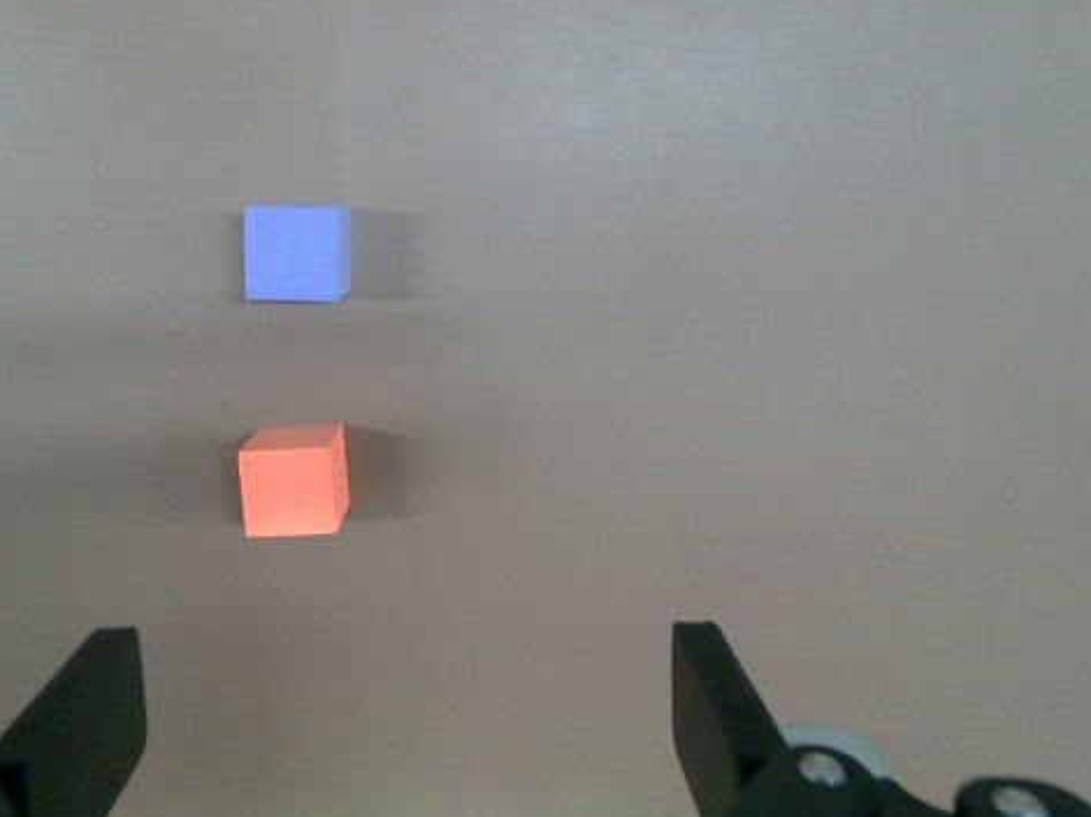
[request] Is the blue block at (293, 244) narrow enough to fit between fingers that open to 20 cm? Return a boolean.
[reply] true
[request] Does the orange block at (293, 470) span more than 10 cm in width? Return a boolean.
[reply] false
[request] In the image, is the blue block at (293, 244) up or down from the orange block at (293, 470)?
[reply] up
